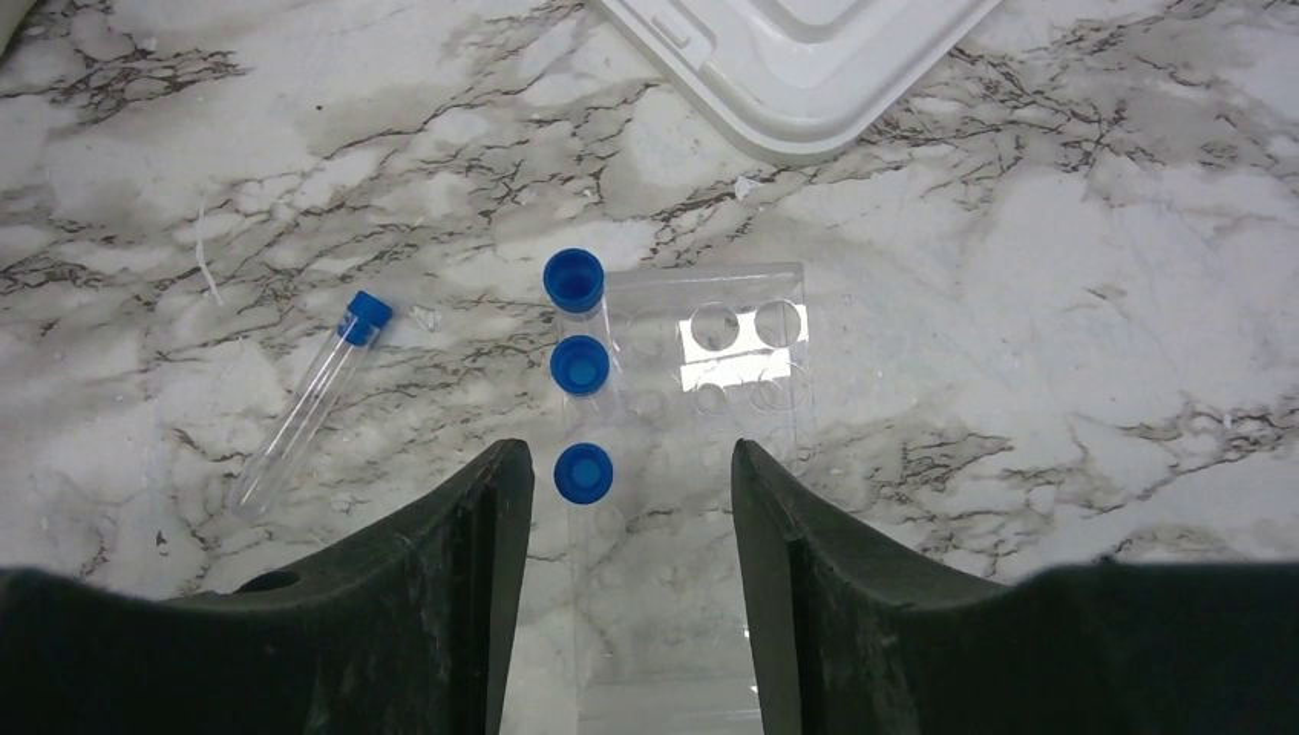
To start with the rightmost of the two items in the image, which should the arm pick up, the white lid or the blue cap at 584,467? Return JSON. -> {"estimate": "the white lid"}
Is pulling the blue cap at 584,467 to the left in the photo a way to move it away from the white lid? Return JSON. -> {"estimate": "yes"}
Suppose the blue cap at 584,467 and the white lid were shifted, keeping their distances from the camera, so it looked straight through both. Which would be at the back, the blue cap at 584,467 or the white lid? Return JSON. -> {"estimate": "the white lid"}
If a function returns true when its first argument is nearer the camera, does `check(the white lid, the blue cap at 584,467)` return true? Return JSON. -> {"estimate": "no"}
